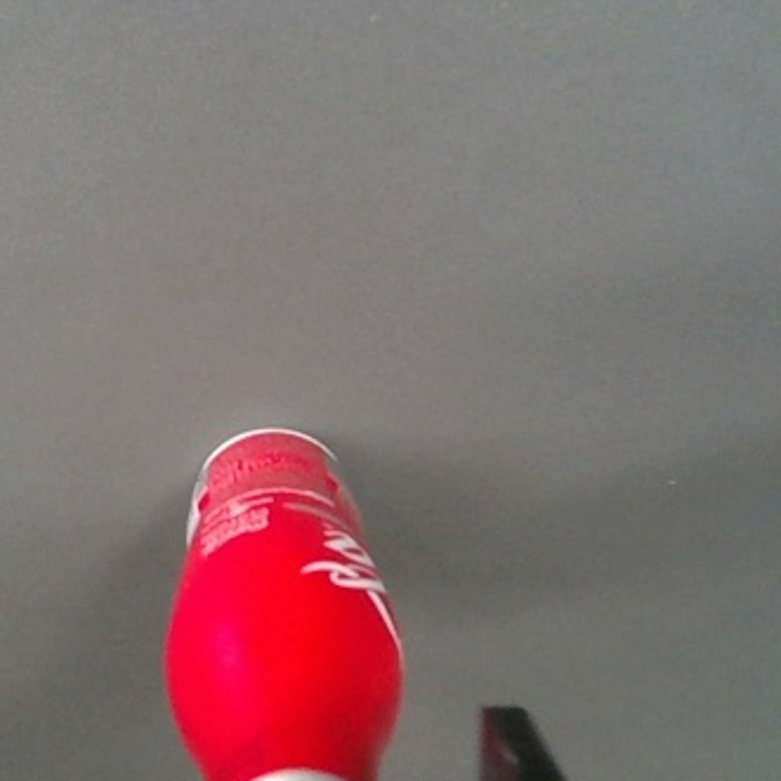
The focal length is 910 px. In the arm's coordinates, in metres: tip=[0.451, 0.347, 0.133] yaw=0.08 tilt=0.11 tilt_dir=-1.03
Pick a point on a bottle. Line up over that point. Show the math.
Bottle: at (286, 664)
Spot straight below the gripper: (219, 684)
Gap right in the picture ≈ 0.012 m
Gap up in the picture ≈ 0.003 m
Picture right, in the arm's axes = (cos(yaw), sin(yaw)) = (cos(0.08), sin(0.08)) = (0.997, 0.080)
Picture up, in the arm's axes = (-sin(yaw), cos(yaw)) = (-0.080, 0.997)
Move = gap right × picture right + gap up × picture up = 0.012 × (0.997, 0.080) + 0.003 × (-0.080, 0.997) = (0.012, 0.004) m
Goal = tip + move = (0.451, 0.347) + (0.012, 0.004) = (0.463, 0.351) m
Distance to move = √(0.012² + 0.004²) = 0.013 m
Already lined up (within 0.02 m)? 0.013 < 0.02, so yes
